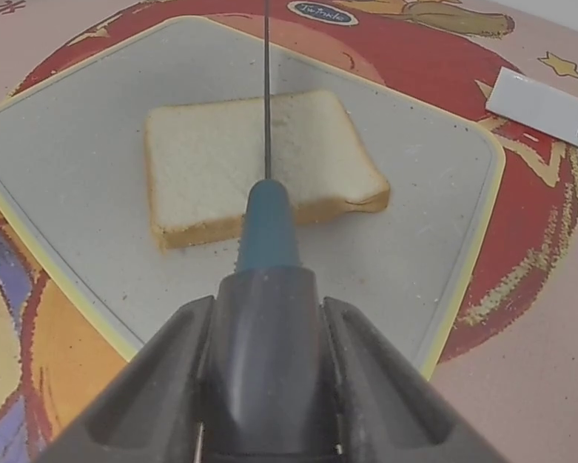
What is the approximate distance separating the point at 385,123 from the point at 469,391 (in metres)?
0.131

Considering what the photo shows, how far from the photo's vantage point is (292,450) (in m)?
0.067

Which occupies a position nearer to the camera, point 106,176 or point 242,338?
point 242,338

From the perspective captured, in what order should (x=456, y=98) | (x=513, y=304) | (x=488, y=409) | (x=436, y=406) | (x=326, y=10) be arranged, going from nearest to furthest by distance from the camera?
(x=436, y=406) < (x=488, y=409) < (x=513, y=304) < (x=456, y=98) < (x=326, y=10)

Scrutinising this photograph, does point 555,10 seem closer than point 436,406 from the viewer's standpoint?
No

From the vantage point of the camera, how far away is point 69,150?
0.550ft

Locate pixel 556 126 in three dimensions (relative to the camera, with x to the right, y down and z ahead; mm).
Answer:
(154, -50, 190)

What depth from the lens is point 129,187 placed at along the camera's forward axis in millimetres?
158

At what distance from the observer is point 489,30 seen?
27.9 centimetres

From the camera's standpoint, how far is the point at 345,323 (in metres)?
0.085

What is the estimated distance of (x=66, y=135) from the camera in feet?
0.566

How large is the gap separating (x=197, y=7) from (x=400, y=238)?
9.56 inches

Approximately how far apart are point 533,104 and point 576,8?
8.71 inches

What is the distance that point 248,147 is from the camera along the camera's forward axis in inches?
6.33

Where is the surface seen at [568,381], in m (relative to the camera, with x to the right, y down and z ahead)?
(0.097, 0.059, 0.123)

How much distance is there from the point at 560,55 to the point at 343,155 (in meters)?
0.256

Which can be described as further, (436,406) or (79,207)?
(79,207)

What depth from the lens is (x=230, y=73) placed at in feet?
0.694

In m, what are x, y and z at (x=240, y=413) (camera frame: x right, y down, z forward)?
(-0.008, 0.033, 0.069)

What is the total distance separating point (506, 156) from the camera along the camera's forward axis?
18.8 cm

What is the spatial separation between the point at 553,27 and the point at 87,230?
422mm

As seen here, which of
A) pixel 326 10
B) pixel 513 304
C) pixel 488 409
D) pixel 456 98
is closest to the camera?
pixel 488 409
